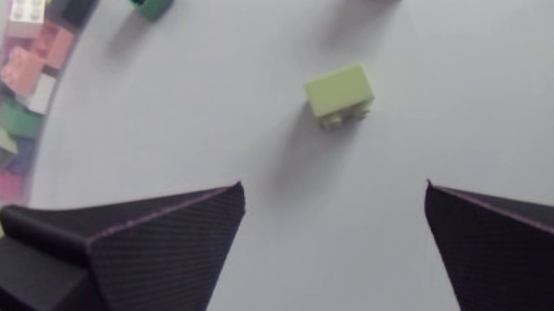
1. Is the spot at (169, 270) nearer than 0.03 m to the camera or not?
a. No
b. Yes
a. No
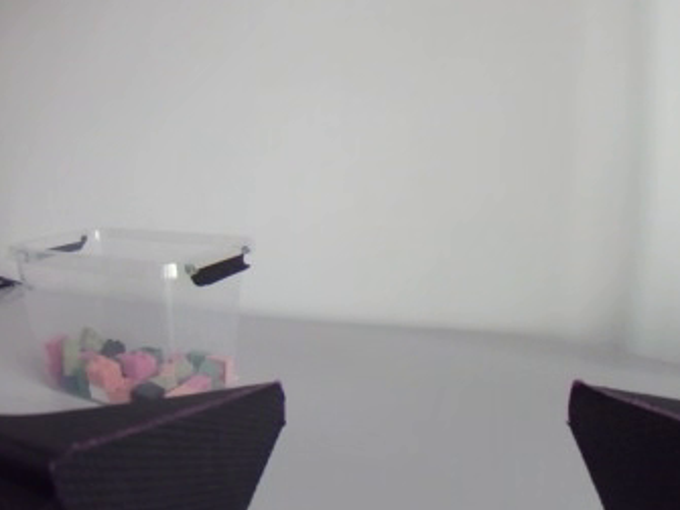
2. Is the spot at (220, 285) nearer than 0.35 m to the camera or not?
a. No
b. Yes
a. No
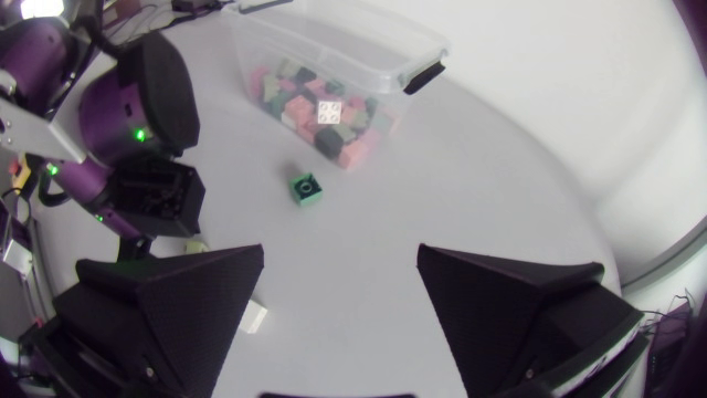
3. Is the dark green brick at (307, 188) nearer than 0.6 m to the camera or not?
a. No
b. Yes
b. Yes
